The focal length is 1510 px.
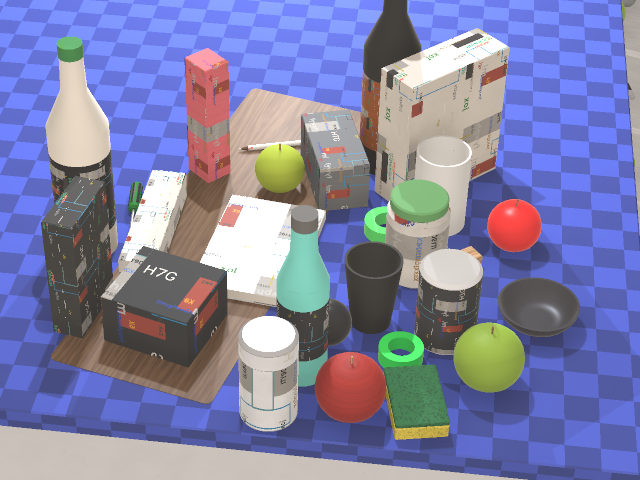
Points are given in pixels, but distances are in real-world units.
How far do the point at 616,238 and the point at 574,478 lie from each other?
421mm

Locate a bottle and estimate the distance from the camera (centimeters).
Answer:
(305, 293), 166.1 centimeters

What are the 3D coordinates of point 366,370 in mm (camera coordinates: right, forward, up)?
(52, 1669, -145)

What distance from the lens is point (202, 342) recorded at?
1788mm

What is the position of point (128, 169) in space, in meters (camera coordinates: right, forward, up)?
(-0.263, 2.073, 0.097)

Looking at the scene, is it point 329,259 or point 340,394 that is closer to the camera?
point 340,394

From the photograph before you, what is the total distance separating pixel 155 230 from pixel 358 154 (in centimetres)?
29.0

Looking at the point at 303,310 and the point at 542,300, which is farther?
the point at 542,300

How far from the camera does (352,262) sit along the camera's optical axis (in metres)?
1.805

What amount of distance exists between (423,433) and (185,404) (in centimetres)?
27.4

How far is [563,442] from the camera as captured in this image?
1.689m

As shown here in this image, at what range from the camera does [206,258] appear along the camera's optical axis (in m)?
1.902

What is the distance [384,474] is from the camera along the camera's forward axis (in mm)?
2899

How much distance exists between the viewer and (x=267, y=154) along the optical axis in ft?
6.584

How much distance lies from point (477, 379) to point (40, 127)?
0.790m

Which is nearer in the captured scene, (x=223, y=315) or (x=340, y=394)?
(x=340, y=394)

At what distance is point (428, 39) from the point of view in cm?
235.9

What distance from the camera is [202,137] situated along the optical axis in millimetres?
2011
